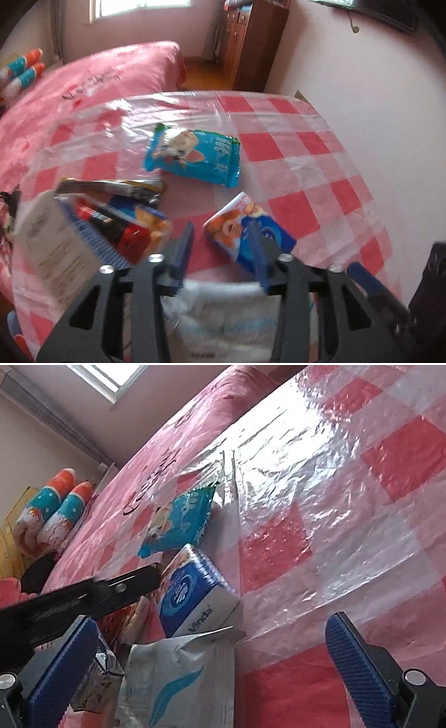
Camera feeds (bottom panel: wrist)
### Measure the straight-line distance from the point at (x=108, y=561) to the silver packet at (x=171, y=704). Roughly is fine. Tell me briefly.
Close to 15in.

### What's the depth of the tissue pack at (x=192, y=597) in this frame? Roughly is fine. Answer in a sentence.
It's about 8in away.

### Please tell me the depth of the point at (x=10, y=706) as seen from the camera. Roughly is fine. Tell me briefly.
Depth: 2in.

### Give me the range from the camera to the small carton at (x=98, y=674). Roughly is fine. Answer in a sentence.
It's about 8in away.

### Find the real distance, not the image one, between the tissue pack at (x=192, y=597) and the small carton at (x=98, y=674). Roughly is fine. Tell me briefly.
Estimated: 4in.

### Say the depth of the silver packet at (x=171, y=704). Roughly is fine. Answer in a sentence.
I'd say 6in.

